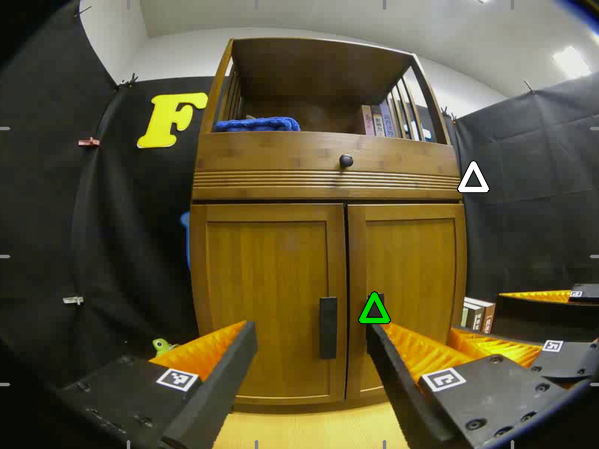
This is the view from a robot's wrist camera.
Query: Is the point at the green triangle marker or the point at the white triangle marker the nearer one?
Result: The point at the green triangle marker
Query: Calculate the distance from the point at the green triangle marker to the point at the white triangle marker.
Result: About 1.21m
